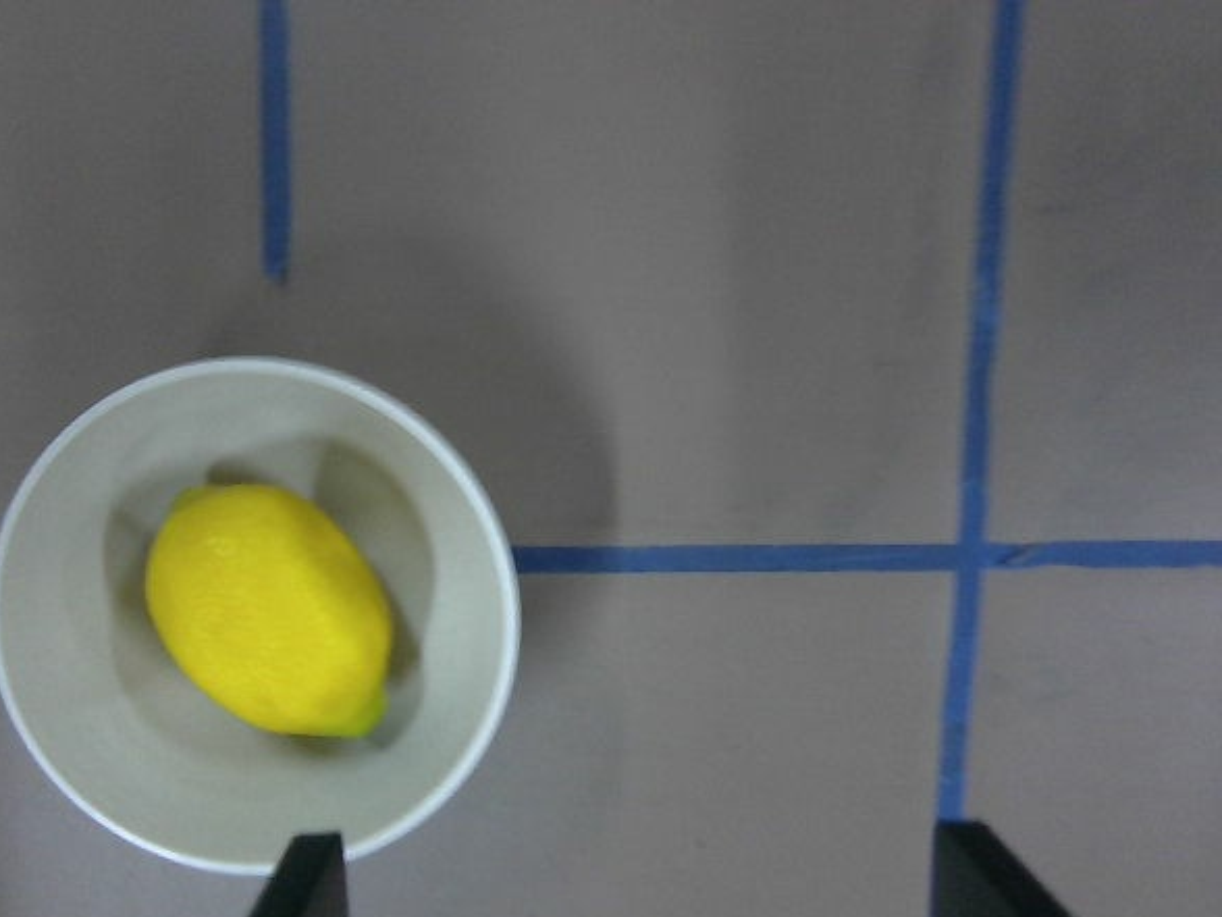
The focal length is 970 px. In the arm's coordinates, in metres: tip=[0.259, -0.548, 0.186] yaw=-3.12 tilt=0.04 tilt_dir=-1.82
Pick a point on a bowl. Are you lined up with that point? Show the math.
Bowl: pixel (213, 791)
Going straight down, the gripper lands at: (591, 619)
Error right in the image ≈ -0.124 m
Error up in the image ≈ -0.044 m
Image right, in the arm's axes = (cos(yaw), sin(yaw)) = (cos(-3.12), sin(-3.12)) = (-1.000, -0.022)
Image up, in the arm's axes = (-sin(yaw), cos(yaw)) = (0.022, -1.000)
Move = error right × image right + error up × image up = -0.124 × (-1.000, -0.022) + (-0.044) × (0.022, -1.000) = (0.123, 0.047) m
New position = tip + move = (0.259, -0.548) + (0.123, 0.047) = (0.382, -0.501) m
Length of the move = √(0.123² + 0.047²) = 0.132 m
Lined up (within 0.02 m)? 0.132 ≥ 0.02, so no
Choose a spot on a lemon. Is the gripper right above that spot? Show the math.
Lemon: pixel (269, 608)
Going straight down, the gripper lands at: (591, 619)
Error right in the image ≈ -0.099 m
Error up in the image ≈ 0.018 m
Image right, in the arm's axes = (cos(yaw), sin(yaw)) = (cos(-3.12), sin(-3.12)) = (-1.000, -0.022)
Image up, in the arm's axes = (-sin(yaw), cos(yaw)) = (0.022, -1.000)
Move = error right × image right + error up × image up = -0.099 × (-1.000, -0.022) + 0.018 × (0.022, -1.000) = (0.099, -0.016) m
New position = tip + move = (0.259, -0.548) + (0.099, -0.016) = (0.358, -0.564) m
Length of the move = √(0.099² + (-0.016)²) = 0.100 m
Lined up (within 0.02 m)? 0.100 ≥ 0.02, so no
